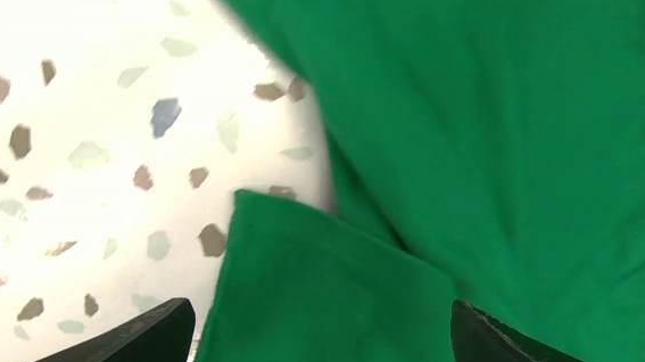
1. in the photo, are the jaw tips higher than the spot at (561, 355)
yes
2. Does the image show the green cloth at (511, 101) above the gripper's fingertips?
yes
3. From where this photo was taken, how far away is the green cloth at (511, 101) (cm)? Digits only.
22.6
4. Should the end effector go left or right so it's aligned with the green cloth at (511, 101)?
right
